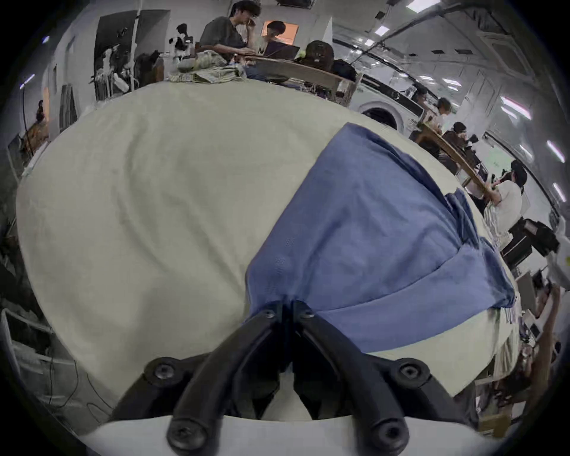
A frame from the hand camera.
Which is nearest the camera out of the surface at <156, 115> and the surface at <391, 141>?
The surface at <156, 115> is closer to the camera.
Which is nearest the camera out of the surface at <343, 111> and the surface at <365, 114>?
The surface at <343, 111> is closer to the camera.
Depth to the surface at <355, 109>, please.
It's 1.033 meters away.
Could you estimate how far the surface at <410, 137> is from the camera?
Somewhere near 1.046 meters.
Distance of the surface at <348, 105> from camera < 2.5 meters?
Yes
